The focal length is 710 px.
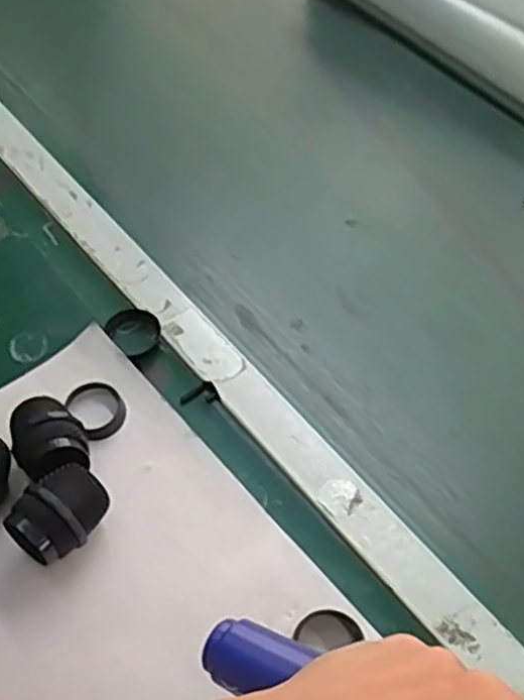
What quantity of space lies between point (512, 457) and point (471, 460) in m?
0.04

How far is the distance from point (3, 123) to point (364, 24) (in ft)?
1.49

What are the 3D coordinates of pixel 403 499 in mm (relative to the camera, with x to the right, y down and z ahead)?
(99, 108, 497)

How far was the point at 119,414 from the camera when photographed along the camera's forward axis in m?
0.50

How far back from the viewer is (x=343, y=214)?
69.9cm

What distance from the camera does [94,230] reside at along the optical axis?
0.64 meters

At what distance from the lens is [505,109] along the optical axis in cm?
81.8

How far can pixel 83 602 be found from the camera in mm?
413

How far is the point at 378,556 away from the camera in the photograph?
448 mm

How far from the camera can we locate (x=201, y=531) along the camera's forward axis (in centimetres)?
44.9

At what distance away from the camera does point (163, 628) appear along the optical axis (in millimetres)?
402

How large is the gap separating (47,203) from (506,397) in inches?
16.64

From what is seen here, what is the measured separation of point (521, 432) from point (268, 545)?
267mm

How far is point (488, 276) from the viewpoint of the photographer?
64.2 cm

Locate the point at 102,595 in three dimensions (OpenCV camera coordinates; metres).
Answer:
(-0.099, 0.152, 0.415)

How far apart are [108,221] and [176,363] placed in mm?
169

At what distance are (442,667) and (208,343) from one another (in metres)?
0.36

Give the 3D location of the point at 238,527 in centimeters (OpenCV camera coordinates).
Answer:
(-1.6, 11.6, 45.1)
